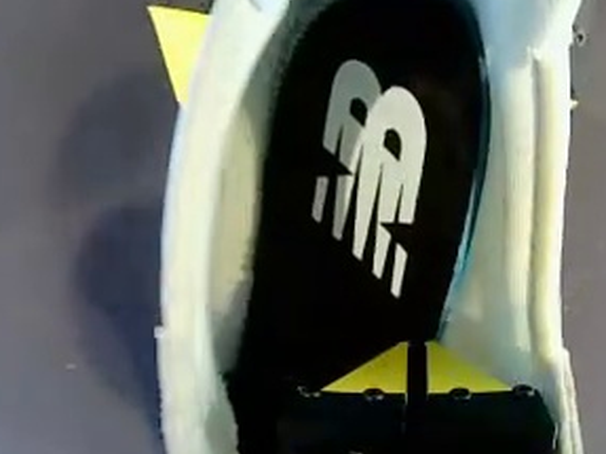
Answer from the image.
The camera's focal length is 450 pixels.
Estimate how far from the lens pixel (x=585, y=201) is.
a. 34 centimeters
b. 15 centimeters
b.
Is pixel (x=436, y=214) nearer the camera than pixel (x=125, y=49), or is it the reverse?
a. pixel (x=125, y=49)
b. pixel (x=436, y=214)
b.
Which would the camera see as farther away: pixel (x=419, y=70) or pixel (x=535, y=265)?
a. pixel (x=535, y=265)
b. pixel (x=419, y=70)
b.
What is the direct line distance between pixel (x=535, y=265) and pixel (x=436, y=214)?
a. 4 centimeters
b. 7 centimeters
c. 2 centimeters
a.
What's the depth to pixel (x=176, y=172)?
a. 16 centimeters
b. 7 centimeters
b.
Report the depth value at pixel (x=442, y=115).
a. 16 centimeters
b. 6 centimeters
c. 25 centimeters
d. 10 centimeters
d.
